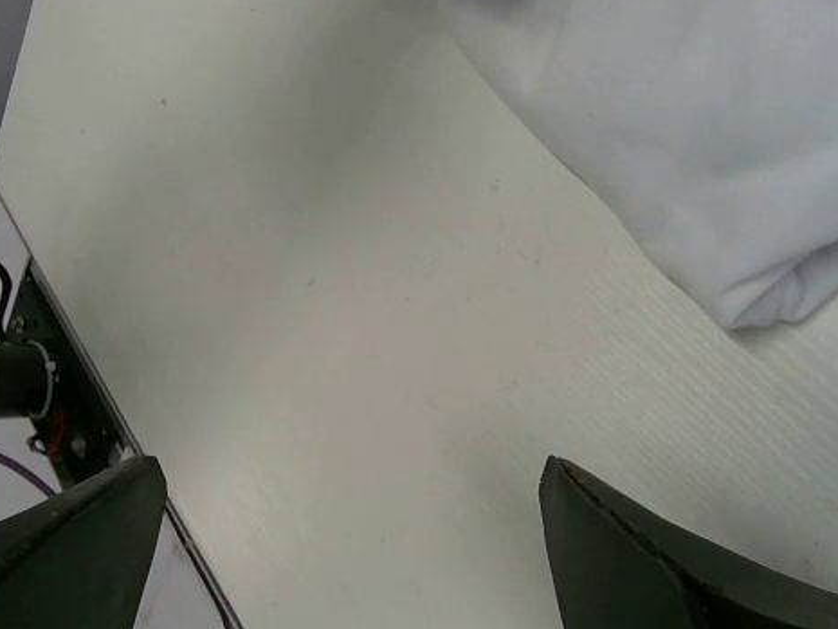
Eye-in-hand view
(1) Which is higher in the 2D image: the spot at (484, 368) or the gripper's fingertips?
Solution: The spot at (484, 368).
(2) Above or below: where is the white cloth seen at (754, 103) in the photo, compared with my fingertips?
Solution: Above.
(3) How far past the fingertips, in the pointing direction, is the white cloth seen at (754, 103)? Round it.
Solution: About 14 cm.
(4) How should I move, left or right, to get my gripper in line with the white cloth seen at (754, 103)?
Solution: Right.
